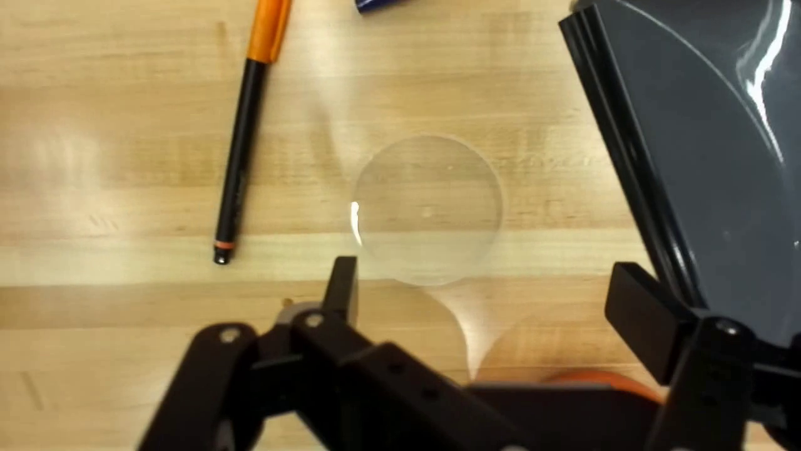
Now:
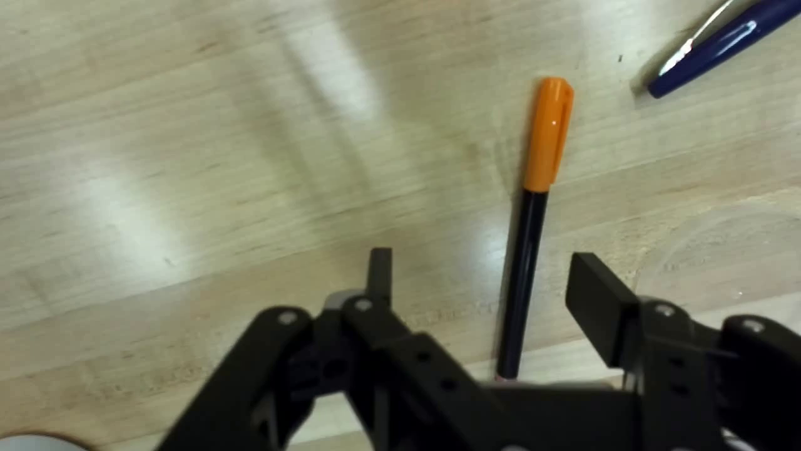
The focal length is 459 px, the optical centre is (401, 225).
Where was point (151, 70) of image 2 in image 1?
out of view
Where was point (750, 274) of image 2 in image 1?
[447, 202]
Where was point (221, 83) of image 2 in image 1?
out of view
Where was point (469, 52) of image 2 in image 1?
out of view
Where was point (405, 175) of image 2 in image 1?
[164, 37]
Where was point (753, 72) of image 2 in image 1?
[442, 18]
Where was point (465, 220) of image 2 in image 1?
[210, 90]
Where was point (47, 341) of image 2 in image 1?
out of view
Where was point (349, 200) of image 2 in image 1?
[115, 48]
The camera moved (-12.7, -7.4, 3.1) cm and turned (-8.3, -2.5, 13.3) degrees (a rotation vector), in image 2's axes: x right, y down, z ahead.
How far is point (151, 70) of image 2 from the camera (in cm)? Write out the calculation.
In image 1: out of view, so can't triangulate
Depth ~ 16.4 cm
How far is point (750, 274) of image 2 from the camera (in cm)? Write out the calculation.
In image 1: (447, 202)
Lens distortion: small
With the camera's turn undone = (447, 202) rotated by (8.3, 2.5, -13.3) degrees = (454, 122)
Shift in x = 454 - 750 = -296 px
Pixels from centre = 454 - 401 = 53 px
Depth = (focal length * move right - pixels from centre * move ahead) / shift = (459 * (-12.7) - 53 * 3.1) / (-296) = (-5829.3 - 164.3) / (-296) = -5993.6 / (-296) = 20.2 cm
